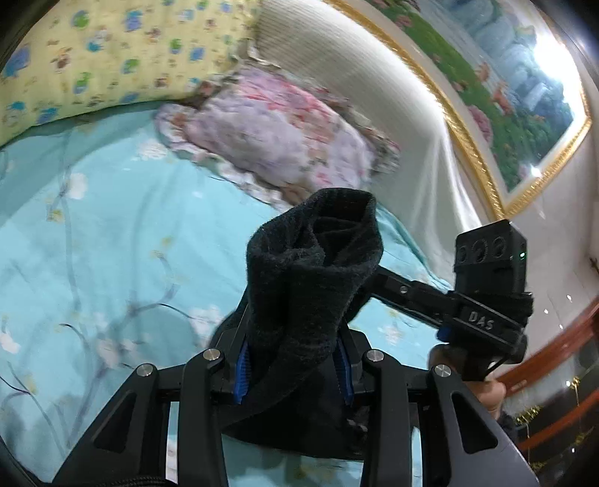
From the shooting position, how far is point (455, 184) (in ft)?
1.790

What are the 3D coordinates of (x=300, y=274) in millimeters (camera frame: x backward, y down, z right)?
(-76, 8, 2)

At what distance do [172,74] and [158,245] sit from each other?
0.886 ft

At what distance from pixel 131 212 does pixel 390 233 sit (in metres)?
0.588

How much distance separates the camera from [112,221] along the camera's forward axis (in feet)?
0.618

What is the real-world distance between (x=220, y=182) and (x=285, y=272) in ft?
1.013

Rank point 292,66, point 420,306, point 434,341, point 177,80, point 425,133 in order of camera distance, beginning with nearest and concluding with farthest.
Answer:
1. point 420,306
2. point 177,80
3. point 292,66
4. point 425,133
5. point 434,341

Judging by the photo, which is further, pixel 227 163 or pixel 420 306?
pixel 227 163

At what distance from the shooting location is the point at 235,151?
36.0 centimetres

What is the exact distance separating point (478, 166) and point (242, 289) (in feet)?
3.042

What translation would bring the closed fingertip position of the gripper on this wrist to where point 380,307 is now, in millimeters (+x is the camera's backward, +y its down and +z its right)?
(-349, 89, 192)

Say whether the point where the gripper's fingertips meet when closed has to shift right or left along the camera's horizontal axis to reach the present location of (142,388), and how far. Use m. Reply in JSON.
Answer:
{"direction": "left", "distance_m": 0.051}

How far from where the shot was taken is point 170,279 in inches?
8.50

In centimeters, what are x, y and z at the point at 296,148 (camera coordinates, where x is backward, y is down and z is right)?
(-38.5, -18.6, 0.4)

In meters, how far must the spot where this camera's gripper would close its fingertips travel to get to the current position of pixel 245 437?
0.154

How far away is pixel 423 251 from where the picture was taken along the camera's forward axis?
0.668 m

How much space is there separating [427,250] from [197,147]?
0.707 m

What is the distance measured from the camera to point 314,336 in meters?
0.084

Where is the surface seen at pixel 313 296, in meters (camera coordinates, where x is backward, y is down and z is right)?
(-0.078, 0.015, 0.006)

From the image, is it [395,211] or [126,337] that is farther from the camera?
[395,211]

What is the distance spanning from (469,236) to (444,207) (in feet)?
1.668

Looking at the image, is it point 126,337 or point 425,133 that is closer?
point 126,337

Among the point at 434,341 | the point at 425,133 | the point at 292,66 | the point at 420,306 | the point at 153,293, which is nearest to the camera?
the point at 420,306

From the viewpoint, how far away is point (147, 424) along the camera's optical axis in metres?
0.043

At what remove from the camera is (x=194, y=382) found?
0.204 feet

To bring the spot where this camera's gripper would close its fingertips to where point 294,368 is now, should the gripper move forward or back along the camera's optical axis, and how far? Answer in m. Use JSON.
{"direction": "back", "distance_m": 0.043}

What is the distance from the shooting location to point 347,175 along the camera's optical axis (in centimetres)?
44.4
